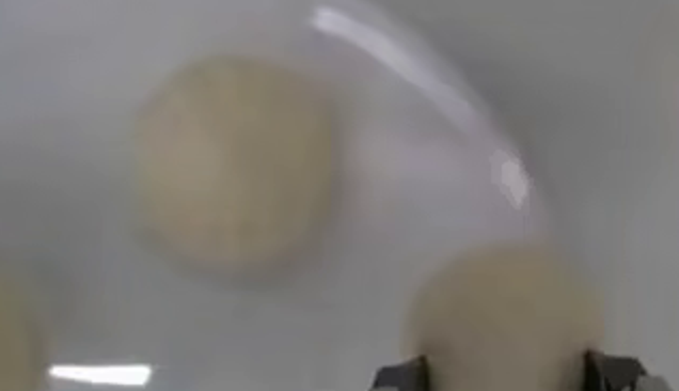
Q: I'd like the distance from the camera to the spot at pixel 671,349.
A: 34.4 centimeters
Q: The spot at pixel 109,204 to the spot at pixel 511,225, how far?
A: 17.0 centimeters
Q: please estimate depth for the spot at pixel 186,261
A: 30.5 centimeters
